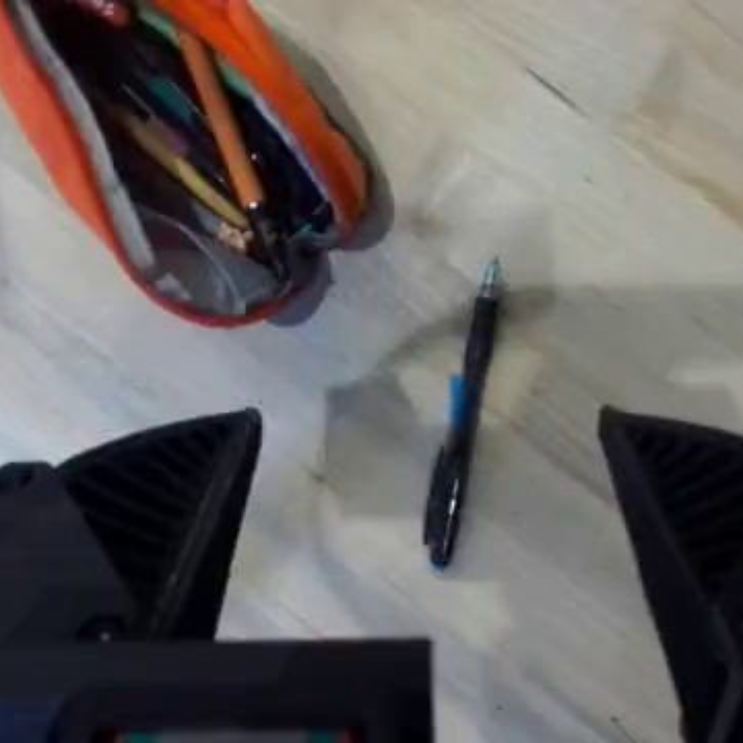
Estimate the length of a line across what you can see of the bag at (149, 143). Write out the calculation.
True size ≈ 10.3 cm
Endpoints: (68, 205), (280, 44)
Size in pixels = √((280 − 68)² + (205 − 44)²) = 266 px
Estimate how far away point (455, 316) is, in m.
0.352
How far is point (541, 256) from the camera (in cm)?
34.6
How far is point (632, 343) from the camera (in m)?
0.345
